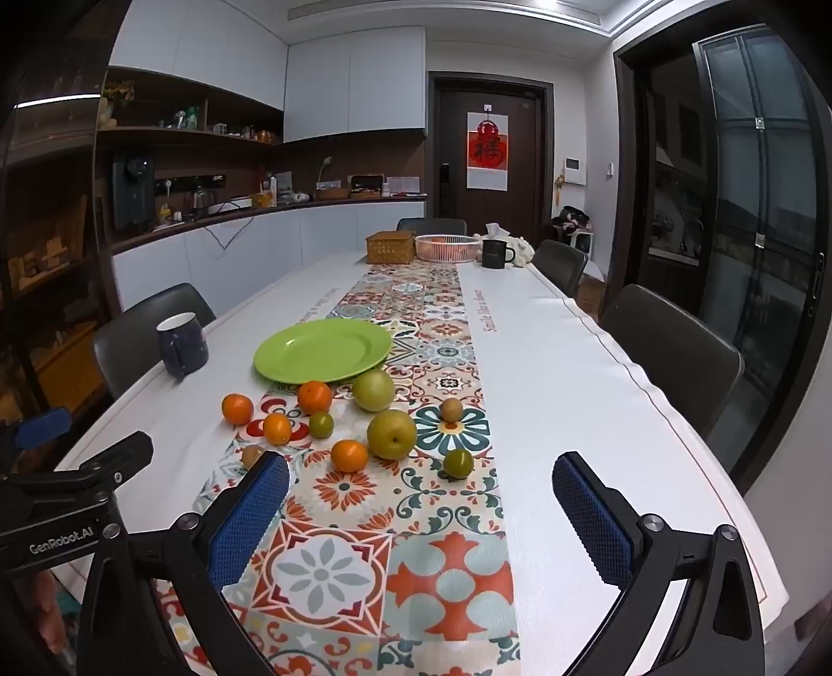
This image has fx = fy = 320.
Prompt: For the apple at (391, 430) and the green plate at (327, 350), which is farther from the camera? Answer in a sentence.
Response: As for the apple at (391, 430) and the green plate at (327, 350), the farther away is the green plate.

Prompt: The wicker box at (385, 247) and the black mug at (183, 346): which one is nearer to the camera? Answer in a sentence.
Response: Between the wicker box at (385, 247) and the black mug at (183, 346), the one that comes first in depth is the black mug.

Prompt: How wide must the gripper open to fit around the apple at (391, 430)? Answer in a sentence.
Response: A grasp on the apple at (391, 430) requires a jaw opening of about 4.6cm.

